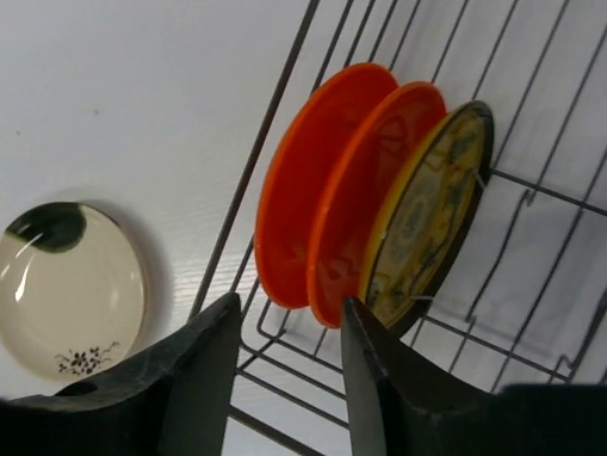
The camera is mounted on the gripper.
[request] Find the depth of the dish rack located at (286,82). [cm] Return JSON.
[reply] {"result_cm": 37.0}
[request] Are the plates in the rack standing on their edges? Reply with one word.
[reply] Yes
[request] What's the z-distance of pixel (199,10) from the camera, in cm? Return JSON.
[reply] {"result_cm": 39.0}
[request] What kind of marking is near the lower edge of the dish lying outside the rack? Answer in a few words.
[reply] A small dark floral design
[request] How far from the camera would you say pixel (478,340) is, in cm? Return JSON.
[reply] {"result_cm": 32.8}
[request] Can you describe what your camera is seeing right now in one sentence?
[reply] My dark gripper fingers are in front of a wire rack holding two orange plates and a patterned yellow one with a dark rim, with a cream and green dish on the white surface to the left.
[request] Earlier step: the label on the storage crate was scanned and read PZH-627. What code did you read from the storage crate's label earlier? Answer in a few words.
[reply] PZH-627
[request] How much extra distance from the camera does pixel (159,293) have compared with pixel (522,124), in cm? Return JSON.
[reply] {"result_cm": 6.4}
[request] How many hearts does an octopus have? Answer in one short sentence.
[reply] An octopus has three hearts.
